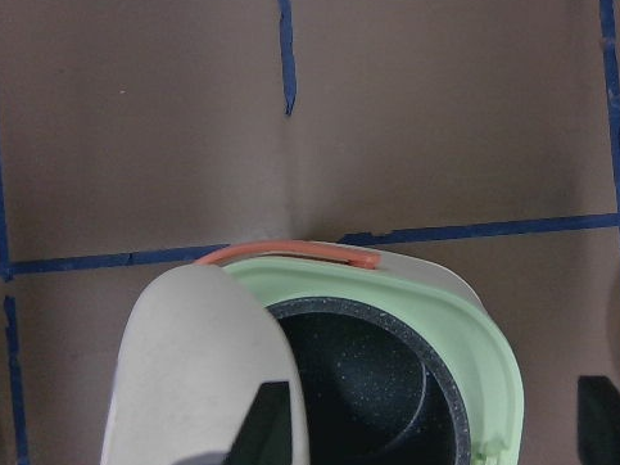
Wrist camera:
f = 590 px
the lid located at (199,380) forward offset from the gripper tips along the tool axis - 3.2 inches
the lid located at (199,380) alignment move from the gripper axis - left by 3.5 inches, down by 1.1 inches
